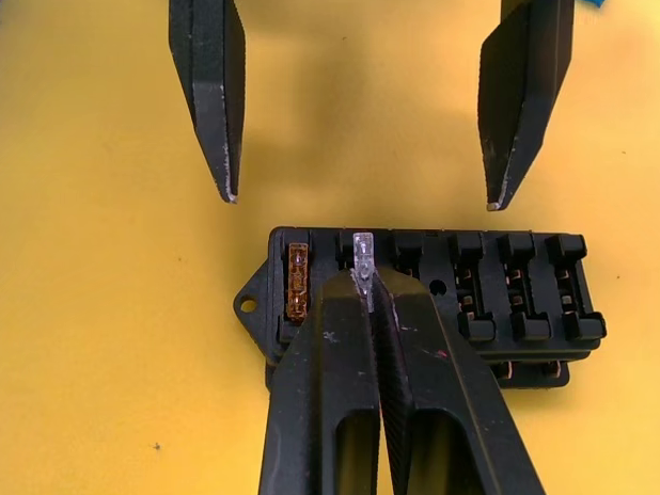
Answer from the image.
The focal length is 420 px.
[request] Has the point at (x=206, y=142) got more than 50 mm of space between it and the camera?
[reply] Yes
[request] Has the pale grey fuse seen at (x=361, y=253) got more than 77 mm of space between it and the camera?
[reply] Yes
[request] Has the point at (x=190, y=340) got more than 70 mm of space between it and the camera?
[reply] Yes
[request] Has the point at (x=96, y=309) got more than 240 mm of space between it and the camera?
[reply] No
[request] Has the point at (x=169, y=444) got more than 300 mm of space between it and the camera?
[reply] No
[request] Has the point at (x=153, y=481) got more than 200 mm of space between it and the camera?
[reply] No
